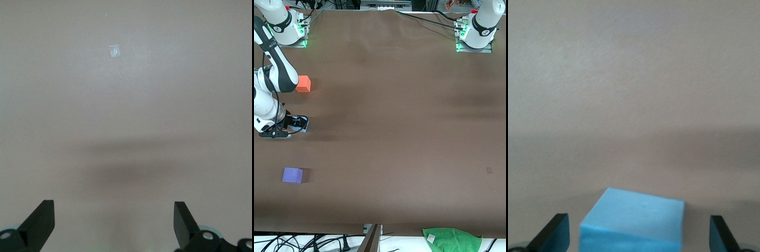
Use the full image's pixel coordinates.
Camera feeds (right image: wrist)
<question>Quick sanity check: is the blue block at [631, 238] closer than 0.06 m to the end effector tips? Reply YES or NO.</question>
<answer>YES</answer>
